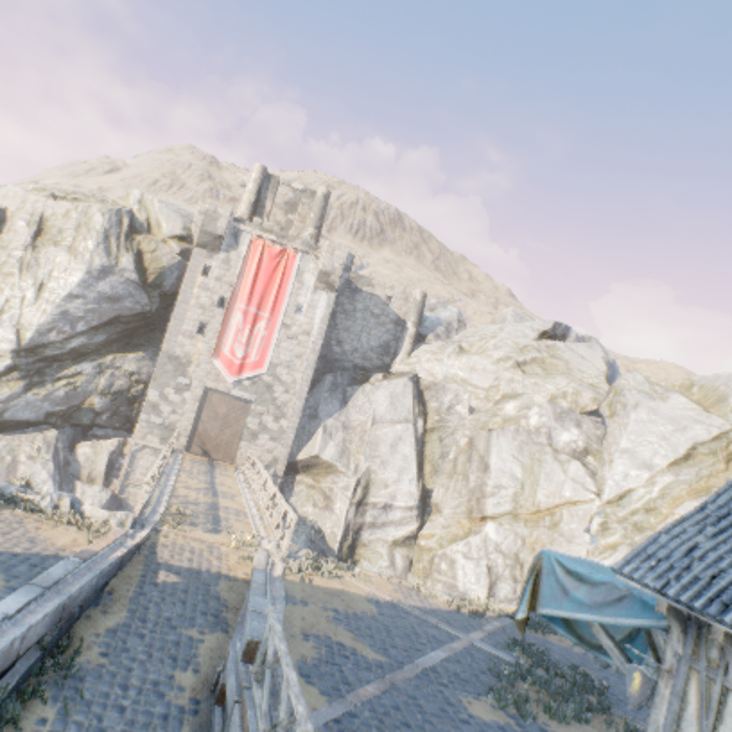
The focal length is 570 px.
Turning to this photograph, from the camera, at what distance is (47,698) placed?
28.1 feet

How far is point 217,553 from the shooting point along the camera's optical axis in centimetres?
1548

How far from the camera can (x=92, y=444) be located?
3263cm

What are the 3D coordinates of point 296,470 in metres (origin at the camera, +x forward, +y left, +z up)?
(35.39, 4.38, -6.49)

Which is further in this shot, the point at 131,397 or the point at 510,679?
the point at 131,397

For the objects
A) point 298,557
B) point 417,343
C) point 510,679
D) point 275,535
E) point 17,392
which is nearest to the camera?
point 510,679

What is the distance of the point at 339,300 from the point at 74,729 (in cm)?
3224

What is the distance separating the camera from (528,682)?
1255 centimetres

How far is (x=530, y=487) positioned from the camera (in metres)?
30.4

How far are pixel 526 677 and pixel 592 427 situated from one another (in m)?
21.0

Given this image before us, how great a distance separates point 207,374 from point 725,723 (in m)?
30.4

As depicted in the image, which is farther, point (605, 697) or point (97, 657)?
point (605, 697)

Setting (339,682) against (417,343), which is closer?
(339,682)

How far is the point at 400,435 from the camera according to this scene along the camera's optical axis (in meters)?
35.5

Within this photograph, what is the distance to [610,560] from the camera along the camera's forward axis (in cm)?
2591

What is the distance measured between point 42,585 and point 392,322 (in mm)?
31934

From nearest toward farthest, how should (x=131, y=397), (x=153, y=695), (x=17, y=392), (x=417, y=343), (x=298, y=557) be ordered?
(x=153, y=695)
(x=298, y=557)
(x=17, y=392)
(x=131, y=397)
(x=417, y=343)

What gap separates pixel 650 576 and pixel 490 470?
81.2ft

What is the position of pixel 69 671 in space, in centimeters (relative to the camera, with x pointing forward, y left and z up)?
(926, 496, -508)

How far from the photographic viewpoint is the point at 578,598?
947 centimetres

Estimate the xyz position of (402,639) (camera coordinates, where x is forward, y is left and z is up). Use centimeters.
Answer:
(1310, -79, -618)

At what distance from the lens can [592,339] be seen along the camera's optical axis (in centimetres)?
4881

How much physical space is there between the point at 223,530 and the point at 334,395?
67.2ft
